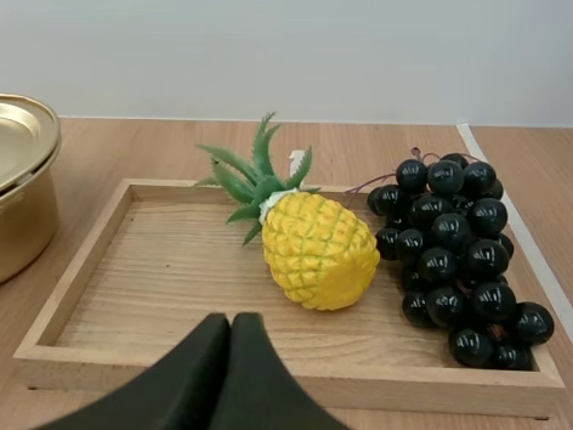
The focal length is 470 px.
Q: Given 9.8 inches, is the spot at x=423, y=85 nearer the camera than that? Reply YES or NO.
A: NO
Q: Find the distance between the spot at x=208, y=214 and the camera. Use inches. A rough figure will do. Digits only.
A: 14
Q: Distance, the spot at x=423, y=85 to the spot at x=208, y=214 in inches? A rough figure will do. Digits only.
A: 10
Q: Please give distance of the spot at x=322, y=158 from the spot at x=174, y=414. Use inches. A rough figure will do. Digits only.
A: 15
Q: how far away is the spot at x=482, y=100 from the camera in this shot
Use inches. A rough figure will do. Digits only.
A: 18
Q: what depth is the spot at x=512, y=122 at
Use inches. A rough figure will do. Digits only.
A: 18
